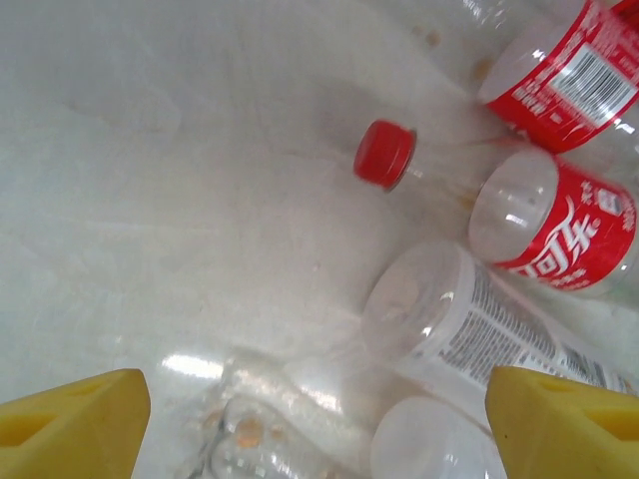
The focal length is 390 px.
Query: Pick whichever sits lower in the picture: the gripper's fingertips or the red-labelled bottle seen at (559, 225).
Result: The gripper's fingertips are lower in the picture.
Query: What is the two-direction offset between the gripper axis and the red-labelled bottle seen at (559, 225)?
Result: Move 10.8 cm right and 0.3 cm up.
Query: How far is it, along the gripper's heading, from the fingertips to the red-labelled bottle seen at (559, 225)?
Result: 8.9 cm or so.
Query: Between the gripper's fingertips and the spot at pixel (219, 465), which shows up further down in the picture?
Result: The spot at pixel (219, 465) is further down in the picture.
